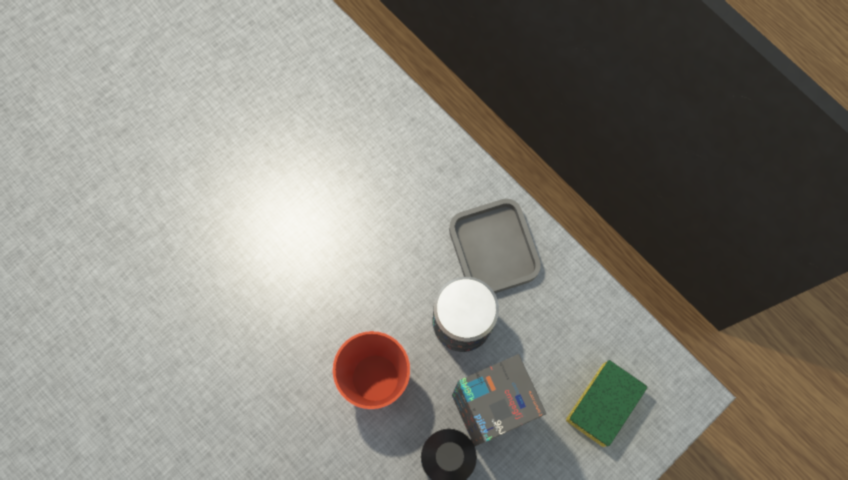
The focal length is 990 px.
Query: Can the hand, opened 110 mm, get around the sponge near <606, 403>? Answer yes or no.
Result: yes
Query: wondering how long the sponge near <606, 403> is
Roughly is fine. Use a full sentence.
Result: From one end to the other, the sponge near <606, 403> is roughly 89 mm.
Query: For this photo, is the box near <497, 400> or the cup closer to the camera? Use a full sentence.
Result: Comparing how far the box near <497, 400> and the cup are from the camera, the nearer is the box.
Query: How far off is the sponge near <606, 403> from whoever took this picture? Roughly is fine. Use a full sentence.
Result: Along the camera's viewing axis, the sponge near <606, 403> is 1168 mm out.
